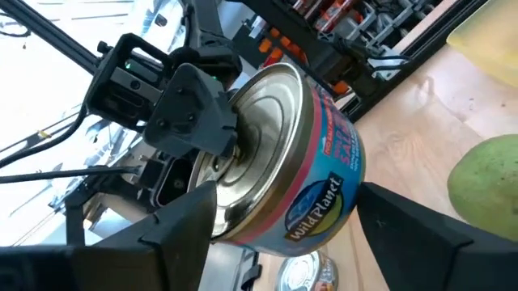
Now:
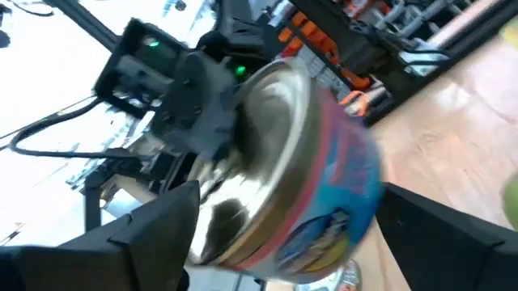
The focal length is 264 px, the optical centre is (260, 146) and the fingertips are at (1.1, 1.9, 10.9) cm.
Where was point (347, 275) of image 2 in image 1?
[323, 273]
